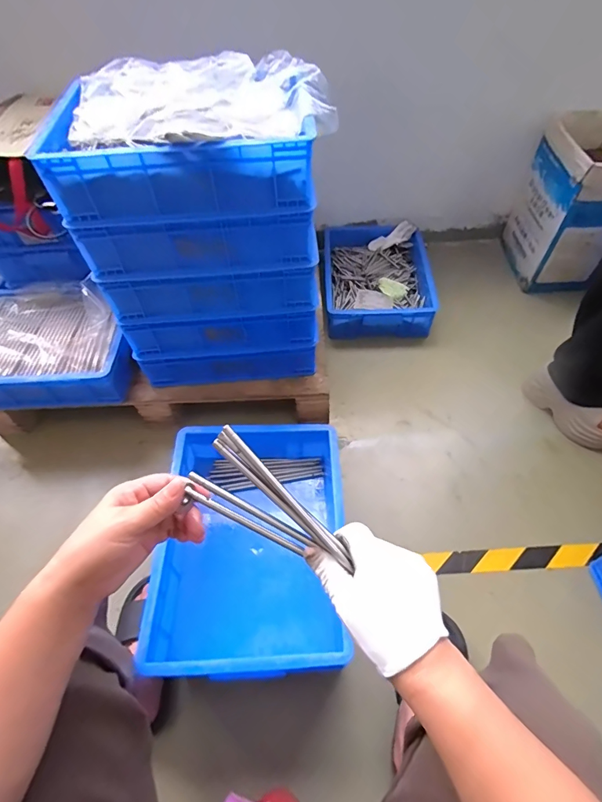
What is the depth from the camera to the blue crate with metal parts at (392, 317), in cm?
131.0
